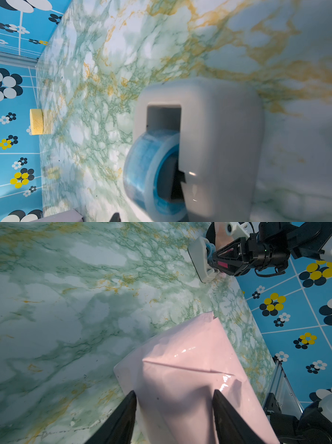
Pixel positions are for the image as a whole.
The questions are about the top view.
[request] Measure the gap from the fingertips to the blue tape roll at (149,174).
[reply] about 4.2 centimetres
